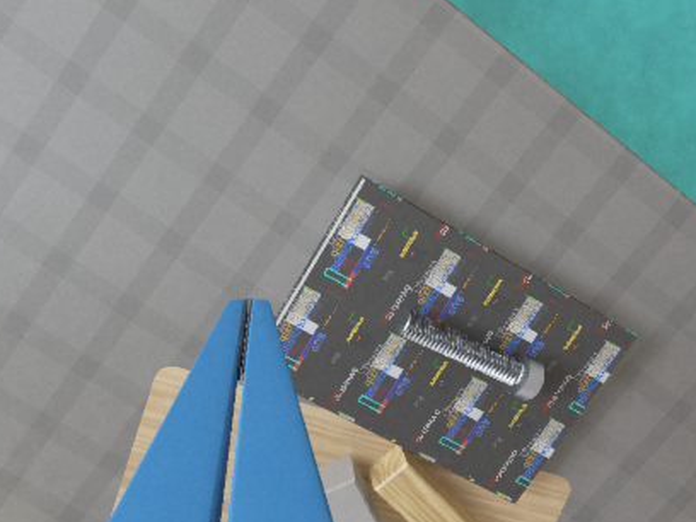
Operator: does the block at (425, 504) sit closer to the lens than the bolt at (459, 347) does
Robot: Nope
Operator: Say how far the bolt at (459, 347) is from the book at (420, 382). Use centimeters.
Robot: Around 4.1 cm
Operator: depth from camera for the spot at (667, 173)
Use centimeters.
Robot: Around 116.2 cm
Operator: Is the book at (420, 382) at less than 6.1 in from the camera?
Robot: Nope
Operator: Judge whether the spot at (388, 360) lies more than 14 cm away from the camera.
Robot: Yep
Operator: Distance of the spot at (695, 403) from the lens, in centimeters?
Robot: Around 37.6 cm
